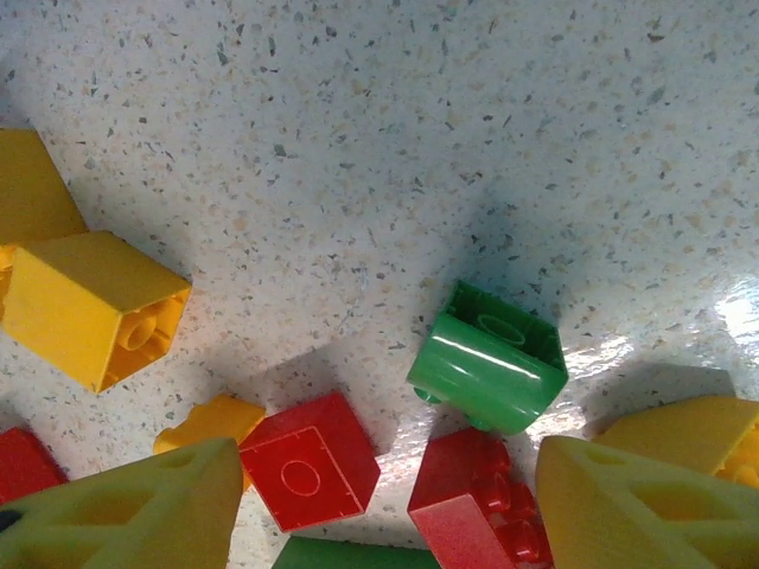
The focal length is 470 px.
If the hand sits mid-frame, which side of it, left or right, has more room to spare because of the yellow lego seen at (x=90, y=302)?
Right.
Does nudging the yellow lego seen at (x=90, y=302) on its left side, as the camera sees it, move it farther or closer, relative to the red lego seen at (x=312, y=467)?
Closer.
